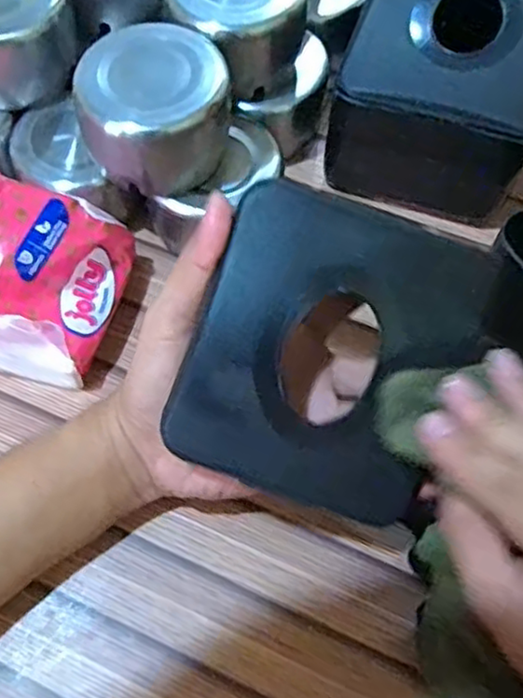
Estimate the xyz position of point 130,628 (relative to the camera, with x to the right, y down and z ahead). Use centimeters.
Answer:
(-6.7, 14.2, 33.0)

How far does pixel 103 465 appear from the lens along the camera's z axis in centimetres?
31.9

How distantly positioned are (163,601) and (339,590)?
90 millimetres

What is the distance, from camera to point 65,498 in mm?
313

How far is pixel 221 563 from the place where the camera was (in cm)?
34.4

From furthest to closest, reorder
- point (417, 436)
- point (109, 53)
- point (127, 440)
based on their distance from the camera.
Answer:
point (109, 53), point (127, 440), point (417, 436)

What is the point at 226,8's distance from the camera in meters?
0.405

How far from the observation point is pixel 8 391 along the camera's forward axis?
0.383m

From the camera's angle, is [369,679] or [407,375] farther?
[369,679]

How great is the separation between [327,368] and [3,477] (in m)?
0.163

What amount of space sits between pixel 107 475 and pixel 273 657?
12.2cm

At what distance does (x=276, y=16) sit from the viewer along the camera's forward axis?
404mm

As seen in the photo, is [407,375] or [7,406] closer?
[407,375]

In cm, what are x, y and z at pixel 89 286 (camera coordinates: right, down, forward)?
(-10.0, -3.5, 38.8)

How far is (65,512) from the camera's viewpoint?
12.34 inches

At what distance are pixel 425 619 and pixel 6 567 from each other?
0.205m

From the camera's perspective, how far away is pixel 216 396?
294mm

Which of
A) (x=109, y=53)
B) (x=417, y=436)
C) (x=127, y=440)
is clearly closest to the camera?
(x=417, y=436)

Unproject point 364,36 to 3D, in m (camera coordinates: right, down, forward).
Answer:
(0.056, -0.174, 0.403)

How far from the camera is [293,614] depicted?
33.5 centimetres

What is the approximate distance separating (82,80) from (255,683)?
320 millimetres

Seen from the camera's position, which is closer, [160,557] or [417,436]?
[417,436]

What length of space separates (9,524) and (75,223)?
16.5cm
